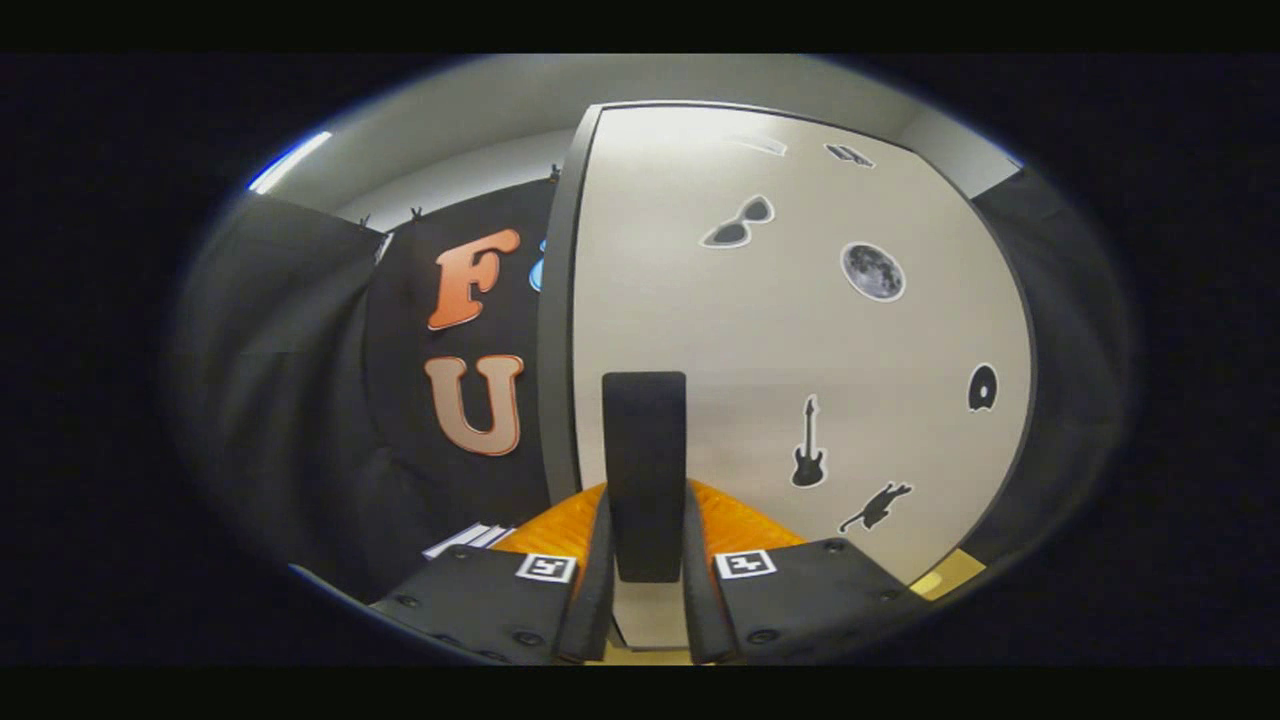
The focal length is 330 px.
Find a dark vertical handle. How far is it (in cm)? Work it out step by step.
Location: (642, 431)
Edge pixels: (607, 478), (685, 476)
Apparent size = √((685 - 607)² + (478 - 476)²) = 78 px
True size ≈ 3.0 cm
Depth = focal length × true size / apparent size = 330 × 3.0 / 78 = 12.7 cm
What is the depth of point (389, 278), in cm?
74.4
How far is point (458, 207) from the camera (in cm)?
80.8
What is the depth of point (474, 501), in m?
0.640
